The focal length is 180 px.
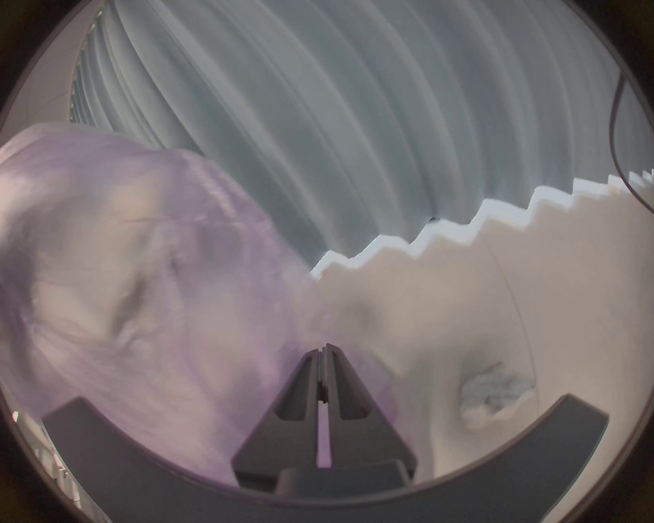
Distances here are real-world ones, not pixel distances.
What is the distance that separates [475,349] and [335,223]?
500 mm

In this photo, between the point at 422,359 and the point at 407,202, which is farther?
the point at 407,202

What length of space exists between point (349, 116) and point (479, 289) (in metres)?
0.485

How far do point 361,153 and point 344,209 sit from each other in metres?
0.189

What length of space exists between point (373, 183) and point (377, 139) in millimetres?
124

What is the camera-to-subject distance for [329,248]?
0.716m

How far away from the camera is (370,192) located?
511 mm

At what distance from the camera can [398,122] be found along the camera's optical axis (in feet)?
1.170

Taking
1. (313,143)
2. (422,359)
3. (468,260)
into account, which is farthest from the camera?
(313,143)

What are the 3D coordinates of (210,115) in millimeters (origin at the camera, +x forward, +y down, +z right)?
(416, -486, -386)

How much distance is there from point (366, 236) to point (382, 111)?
0.387 m

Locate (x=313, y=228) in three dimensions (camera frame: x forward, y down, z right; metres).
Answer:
(0.688, -0.130, -0.051)

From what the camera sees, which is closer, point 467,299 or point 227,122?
point 467,299

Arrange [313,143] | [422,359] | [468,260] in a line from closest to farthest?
[422,359], [468,260], [313,143]

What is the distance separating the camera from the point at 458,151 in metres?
0.310

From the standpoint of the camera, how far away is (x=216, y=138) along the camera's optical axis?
0.454 metres

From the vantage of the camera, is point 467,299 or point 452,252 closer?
point 467,299

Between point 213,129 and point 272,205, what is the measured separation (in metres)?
0.345

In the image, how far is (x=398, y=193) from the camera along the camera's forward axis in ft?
1.460

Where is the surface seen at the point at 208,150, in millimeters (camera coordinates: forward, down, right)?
(453, -366, -388)

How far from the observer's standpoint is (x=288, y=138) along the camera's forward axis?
0.429 metres

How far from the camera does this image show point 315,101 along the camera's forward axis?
1.192 feet

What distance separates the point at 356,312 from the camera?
46.4 centimetres
